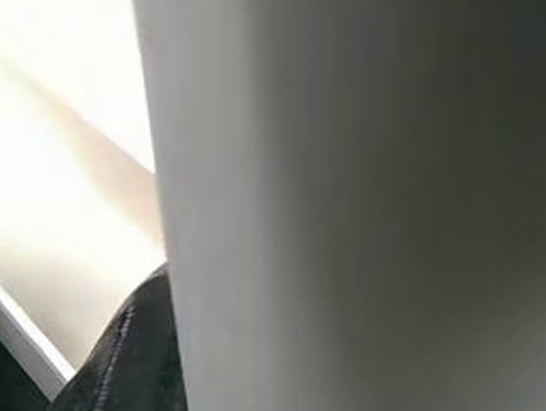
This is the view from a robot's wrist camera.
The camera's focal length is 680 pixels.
As the crow flies, the surface at x=290, y=74 to the surface at x=164, y=384 is 3.1 cm.
As the crow flies, the surface at x=372, y=126 to the surface at x=297, y=72 is 0.6 cm.
As the crow flies, the surface at x=479, y=116 to the surface at x=312, y=72 is 1.2 cm.
The scene depth at the surface at x=312, y=72 is 4.7 cm.
The distance from the camera to the surface at x=290, y=74 comes out to 4.7 cm.
In this image, the depth of the surface at x=297, y=72 is roughly 4.7 cm.
The scene depth at the surface at x=372, y=126 is 4.8 cm.
The surface at x=494, y=141 has a depth from the camera of 4.7 cm.
